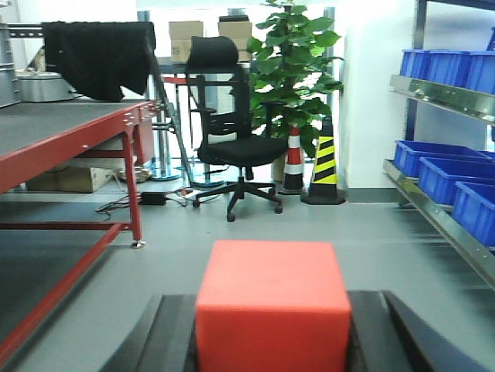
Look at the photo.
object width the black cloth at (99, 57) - 1.9 ft
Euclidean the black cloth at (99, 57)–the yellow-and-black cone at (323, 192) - 5.6 ft
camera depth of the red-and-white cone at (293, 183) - 11.2 ft
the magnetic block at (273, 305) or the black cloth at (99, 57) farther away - the black cloth
